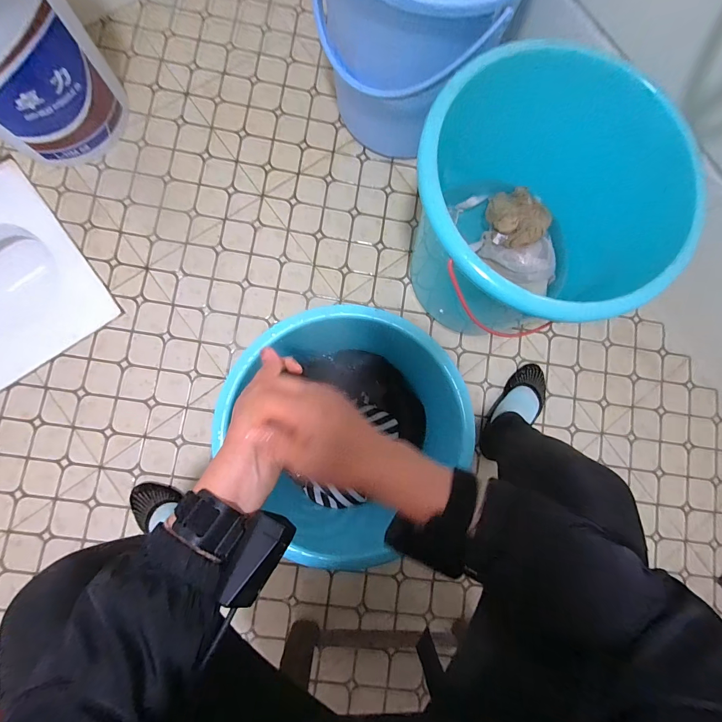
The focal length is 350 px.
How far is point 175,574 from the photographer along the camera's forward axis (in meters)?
0.260

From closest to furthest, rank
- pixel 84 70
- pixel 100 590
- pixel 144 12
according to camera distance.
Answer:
pixel 100 590, pixel 84 70, pixel 144 12

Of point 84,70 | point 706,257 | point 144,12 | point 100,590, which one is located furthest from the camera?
point 144,12

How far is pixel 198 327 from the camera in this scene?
784mm

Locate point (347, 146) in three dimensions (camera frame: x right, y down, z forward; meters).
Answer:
(-0.031, -0.516, 0.846)

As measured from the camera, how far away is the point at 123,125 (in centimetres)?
82.2

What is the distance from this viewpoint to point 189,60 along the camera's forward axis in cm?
86.1

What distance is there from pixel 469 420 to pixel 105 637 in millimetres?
402

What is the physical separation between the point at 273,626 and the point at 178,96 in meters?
1.193

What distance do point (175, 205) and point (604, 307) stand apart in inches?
34.71

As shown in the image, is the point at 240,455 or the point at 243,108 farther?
the point at 243,108

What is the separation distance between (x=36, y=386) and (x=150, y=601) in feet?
2.449

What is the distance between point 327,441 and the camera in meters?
0.268

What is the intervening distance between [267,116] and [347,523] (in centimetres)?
91.1

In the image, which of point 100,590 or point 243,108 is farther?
point 243,108

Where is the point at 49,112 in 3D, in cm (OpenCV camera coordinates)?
(-57.9, -46.3, 68.0)

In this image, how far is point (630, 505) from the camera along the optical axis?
332mm

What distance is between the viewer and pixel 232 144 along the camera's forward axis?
83.5 centimetres

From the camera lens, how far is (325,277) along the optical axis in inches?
31.51

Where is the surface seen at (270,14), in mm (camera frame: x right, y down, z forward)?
(-221, -855, 884)

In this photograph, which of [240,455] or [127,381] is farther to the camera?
[127,381]

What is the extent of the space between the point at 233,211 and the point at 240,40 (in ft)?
1.463

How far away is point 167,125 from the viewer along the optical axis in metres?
0.833
